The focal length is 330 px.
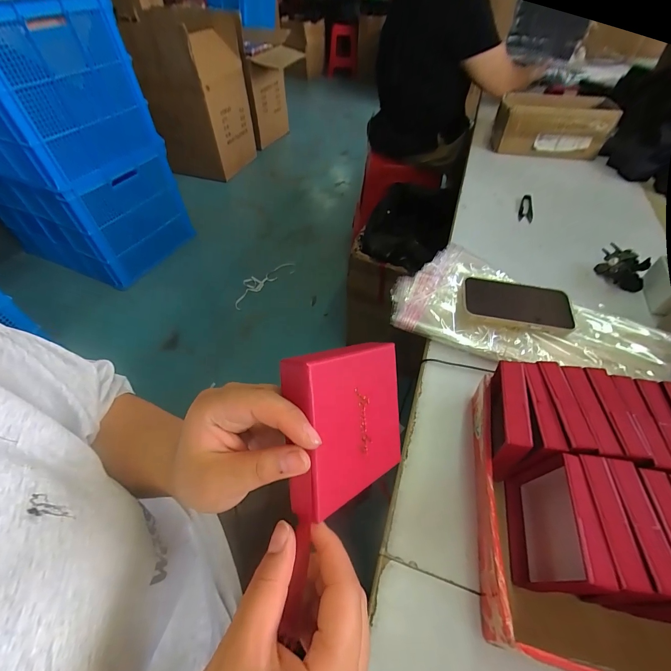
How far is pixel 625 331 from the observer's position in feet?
1.448

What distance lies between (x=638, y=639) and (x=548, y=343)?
0.976ft

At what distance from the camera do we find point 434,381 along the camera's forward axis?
428 millimetres

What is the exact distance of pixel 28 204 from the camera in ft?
5.080

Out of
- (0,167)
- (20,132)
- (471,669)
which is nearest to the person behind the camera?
(471,669)

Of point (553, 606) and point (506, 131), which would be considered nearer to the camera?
point (553, 606)

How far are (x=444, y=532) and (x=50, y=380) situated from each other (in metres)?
0.362

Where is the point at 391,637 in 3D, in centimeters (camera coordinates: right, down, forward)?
(4.7, 25.1, 27.3)

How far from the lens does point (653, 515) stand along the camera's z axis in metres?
0.246

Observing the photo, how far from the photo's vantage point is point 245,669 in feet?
0.432

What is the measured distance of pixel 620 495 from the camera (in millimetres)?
255

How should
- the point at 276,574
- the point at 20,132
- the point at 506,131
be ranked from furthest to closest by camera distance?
the point at 20,132, the point at 506,131, the point at 276,574

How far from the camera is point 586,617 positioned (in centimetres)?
27.7

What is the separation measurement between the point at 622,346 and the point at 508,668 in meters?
0.384

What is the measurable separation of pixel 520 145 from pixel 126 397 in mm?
1080

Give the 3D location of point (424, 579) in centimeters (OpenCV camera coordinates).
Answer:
(8.0, 22.0, 29.7)

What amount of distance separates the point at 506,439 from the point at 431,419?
4.65 inches

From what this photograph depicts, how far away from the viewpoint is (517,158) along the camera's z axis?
891mm

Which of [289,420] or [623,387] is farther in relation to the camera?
[623,387]

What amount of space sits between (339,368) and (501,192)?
0.767 meters

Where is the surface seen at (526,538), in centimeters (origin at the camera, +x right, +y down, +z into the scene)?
(17.9, 19.0, 30.8)

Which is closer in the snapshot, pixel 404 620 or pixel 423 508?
pixel 404 620

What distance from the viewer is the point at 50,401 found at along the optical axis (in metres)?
0.248
